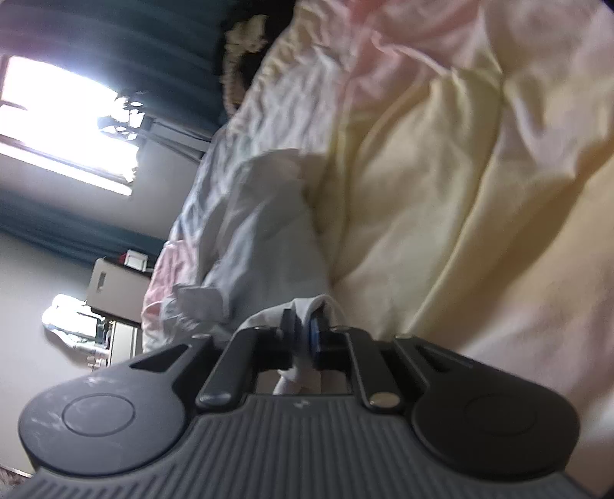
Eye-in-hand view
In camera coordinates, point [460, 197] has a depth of 12 cm.
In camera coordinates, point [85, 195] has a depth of 157 cm.
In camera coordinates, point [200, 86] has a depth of 130 cm.
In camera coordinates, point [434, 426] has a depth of 4 cm.
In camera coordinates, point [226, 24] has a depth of 107 cm.
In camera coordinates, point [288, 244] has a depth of 21 cm.
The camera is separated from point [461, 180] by 13 cm.
